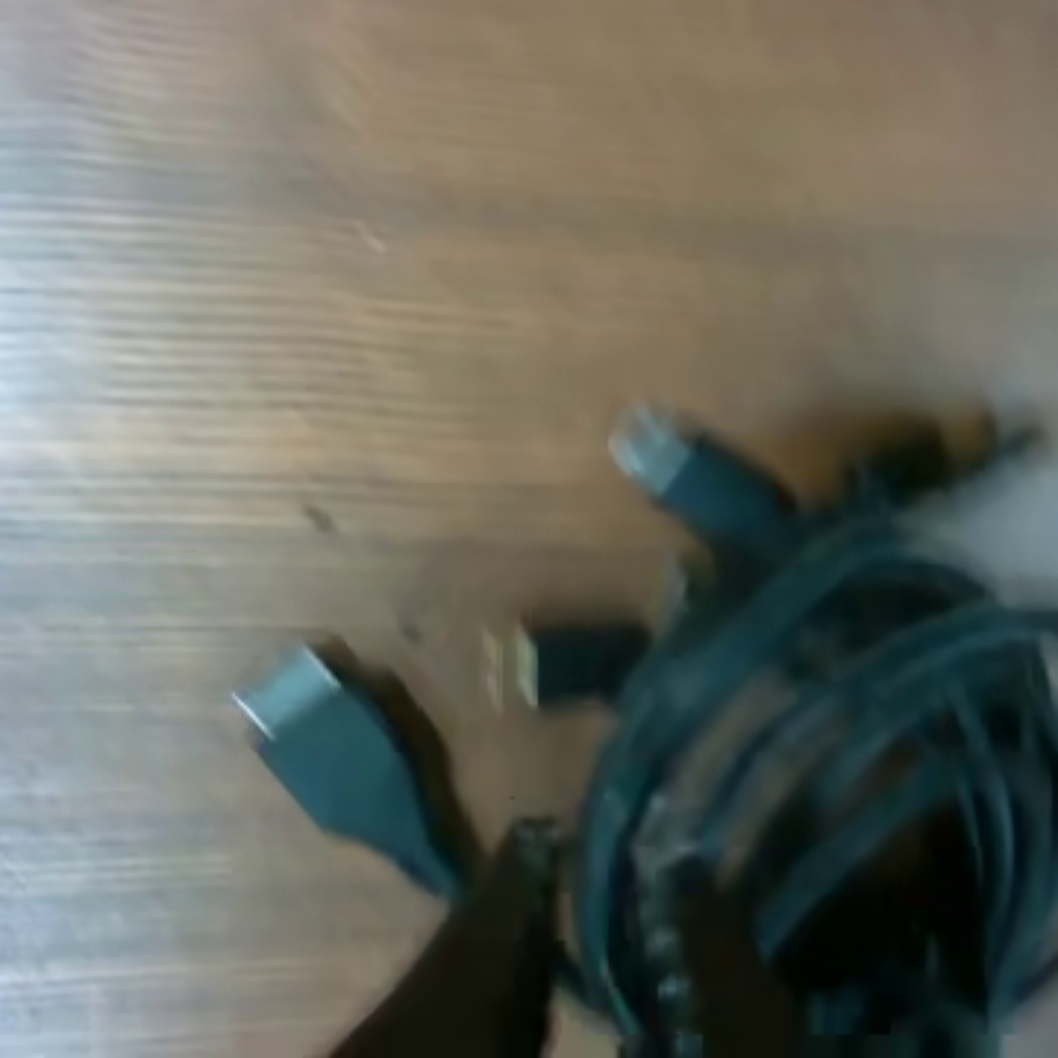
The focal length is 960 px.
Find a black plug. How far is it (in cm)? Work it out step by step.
Location: (345, 762)
Opposite edges: (314, 820), (406, 746)
Span in the image = √((406 - 314)² + (820 - 746)²) = 118 px
Physical span ≈ 2.0 cm
Distance from the camera = focal length × physical span / span in the image = 960 × 2.0 / 118 = 16.3 cm
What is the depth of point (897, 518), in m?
0.18
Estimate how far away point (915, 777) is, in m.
0.17
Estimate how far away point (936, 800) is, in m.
0.17
